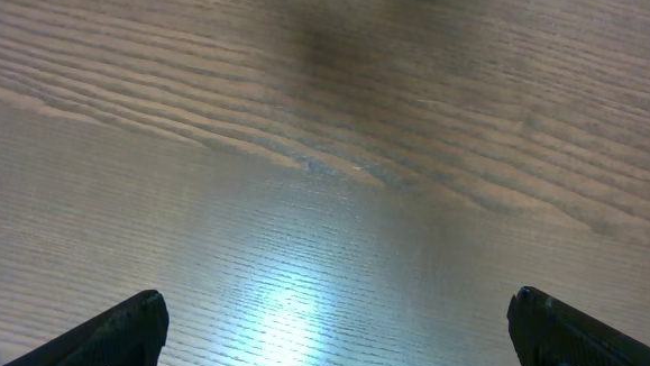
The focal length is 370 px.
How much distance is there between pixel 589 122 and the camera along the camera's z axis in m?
0.27

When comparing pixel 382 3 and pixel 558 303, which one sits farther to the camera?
pixel 382 3

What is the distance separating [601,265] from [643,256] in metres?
0.03

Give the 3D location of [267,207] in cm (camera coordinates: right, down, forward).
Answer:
(-4.3, 1.8, 27.7)

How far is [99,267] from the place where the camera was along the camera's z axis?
28.3cm

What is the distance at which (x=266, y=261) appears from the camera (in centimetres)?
27.8

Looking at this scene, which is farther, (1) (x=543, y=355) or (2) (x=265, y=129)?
(2) (x=265, y=129)

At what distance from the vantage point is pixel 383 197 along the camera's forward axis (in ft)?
0.90

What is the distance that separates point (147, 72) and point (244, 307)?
191mm

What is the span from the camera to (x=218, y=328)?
28.1 centimetres

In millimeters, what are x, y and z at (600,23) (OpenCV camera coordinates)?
(207, -121, 263)

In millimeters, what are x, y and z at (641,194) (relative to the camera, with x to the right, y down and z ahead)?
(242, 9, 266)

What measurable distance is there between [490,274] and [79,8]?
369 millimetres

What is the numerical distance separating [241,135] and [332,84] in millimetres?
78

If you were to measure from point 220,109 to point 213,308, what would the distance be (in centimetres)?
15.0

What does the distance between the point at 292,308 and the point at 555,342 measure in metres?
0.22

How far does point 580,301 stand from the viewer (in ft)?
0.89

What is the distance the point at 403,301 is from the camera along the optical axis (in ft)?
0.90

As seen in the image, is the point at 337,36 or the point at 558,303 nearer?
the point at 558,303

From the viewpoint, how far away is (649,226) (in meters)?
0.27

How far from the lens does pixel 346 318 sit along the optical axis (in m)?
0.28
